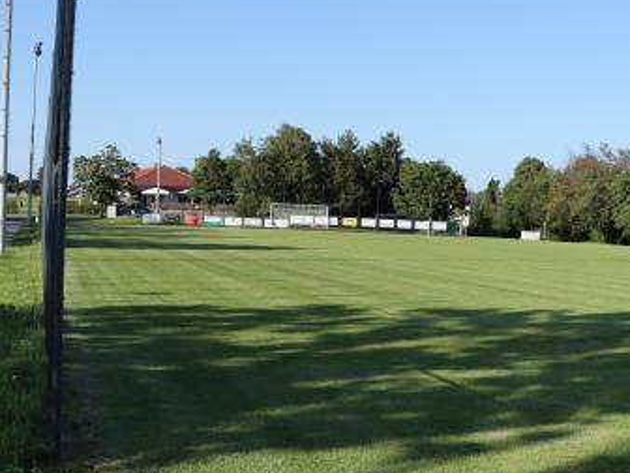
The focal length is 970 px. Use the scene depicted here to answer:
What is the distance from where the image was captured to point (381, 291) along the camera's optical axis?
69.3 feet

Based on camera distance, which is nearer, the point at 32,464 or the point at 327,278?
the point at 32,464

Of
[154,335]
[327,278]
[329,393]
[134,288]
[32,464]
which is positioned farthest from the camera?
[327,278]

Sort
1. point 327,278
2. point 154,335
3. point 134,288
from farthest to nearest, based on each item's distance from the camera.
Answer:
point 327,278 → point 134,288 → point 154,335

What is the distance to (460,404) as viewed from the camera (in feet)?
27.6

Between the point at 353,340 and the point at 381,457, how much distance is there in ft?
20.2

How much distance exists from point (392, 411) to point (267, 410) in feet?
3.40

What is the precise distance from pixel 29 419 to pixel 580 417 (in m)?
4.34

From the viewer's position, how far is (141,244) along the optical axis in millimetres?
44672

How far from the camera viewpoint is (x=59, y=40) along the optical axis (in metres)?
7.55

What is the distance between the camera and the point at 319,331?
13.6 meters

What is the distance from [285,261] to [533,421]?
25901mm

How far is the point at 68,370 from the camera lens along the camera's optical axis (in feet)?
32.5

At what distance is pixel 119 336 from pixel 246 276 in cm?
1246

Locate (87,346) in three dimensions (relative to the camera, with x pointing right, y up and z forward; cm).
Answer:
(-275, -133, 1182)

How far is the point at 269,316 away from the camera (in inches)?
611

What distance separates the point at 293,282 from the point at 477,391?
14.5 metres

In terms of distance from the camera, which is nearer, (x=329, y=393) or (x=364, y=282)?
(x=329, y=393)

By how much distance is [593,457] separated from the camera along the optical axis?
660cm

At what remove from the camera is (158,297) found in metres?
18.6

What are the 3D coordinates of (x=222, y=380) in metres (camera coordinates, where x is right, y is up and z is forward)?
(-0.89, -1.38, 9.36)

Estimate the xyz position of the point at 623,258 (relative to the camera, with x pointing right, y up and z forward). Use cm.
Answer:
(1603, -112, 4973)

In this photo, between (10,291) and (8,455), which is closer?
(8,455)
